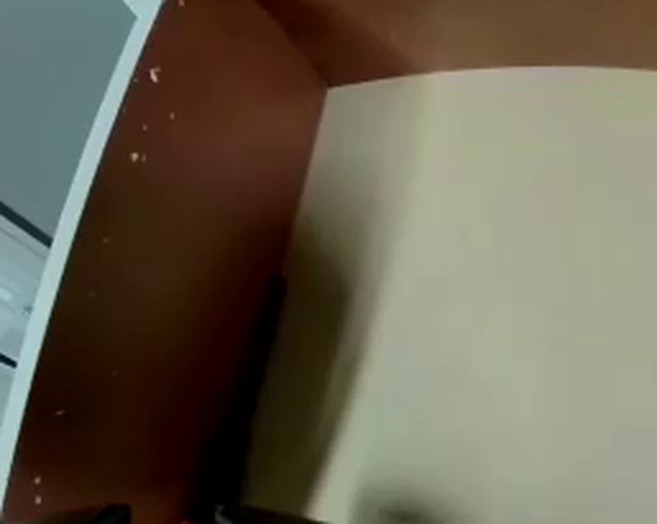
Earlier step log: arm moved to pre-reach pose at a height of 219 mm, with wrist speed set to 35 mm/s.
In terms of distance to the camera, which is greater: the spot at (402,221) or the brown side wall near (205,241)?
The spot at (402,221)
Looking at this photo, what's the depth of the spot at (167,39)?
108 millimeters
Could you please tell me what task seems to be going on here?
Unclear; possibly reaching into a cabinet or shelf
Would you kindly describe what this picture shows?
It shows a tilted view into what looks like an empty cabinet or shelf compartment, with chipped brown surfaces, a pale panel and a light-coloured front edge.
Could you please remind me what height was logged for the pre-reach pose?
219 mm
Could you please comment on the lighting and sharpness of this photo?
The image is rather soft and blurry, with dark shadows along the left side of the pale panel.
